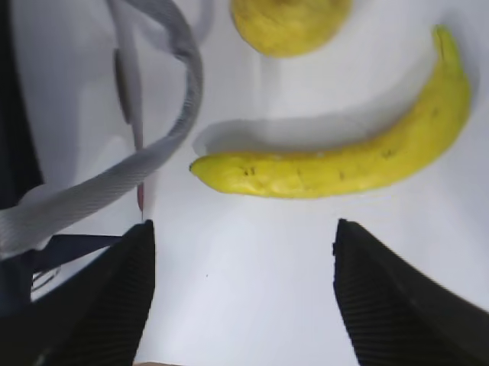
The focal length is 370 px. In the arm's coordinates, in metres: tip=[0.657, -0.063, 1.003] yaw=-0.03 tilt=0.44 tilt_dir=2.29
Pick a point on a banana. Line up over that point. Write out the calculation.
Banana: at (336, 165)
Spot straight below the gripper: (304, 180)
Error right in the image ≈ 0.022 m
Error up in the image ≈ 0.012 m
Image right, in the arm's axes = (cos(yaw), sin(yaw)) = (cos(-0.03), sin(-0.03)) = (1.000, -0.030)
Image up, in the arm's axes = (-sin(yaw), cos(yaw)) = (0.030, 1.000)
Move = error right * image right + error up * image up = 0.022 * (1.000, -0.030) + 0.012 * (0.030, 1.000) = (0.022, 0.011) m
Goal = tip + move = (0.657, -0.063) + (0.022, 0.011) = (0.679, -0.052) m
Distance to move = sqrt(0.022^2 + 0.011^2) = 0.025 m
Lined up before moving (within 0.02 m)? 0.025 >= 0.02, so no
